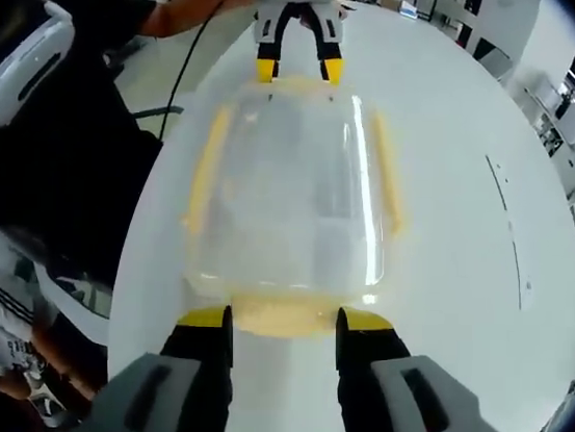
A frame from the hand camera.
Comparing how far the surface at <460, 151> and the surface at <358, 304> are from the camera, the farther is the surface at <460, 151>.
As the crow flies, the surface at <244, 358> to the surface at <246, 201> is 16.0 cm.
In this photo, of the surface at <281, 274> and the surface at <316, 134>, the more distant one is the surface at <316, 134>.
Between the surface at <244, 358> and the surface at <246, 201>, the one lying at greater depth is the surface at <246, 201>.
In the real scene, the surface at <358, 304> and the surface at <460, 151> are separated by 32.5 cm, point to point.
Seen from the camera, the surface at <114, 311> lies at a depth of 18.1 cm.
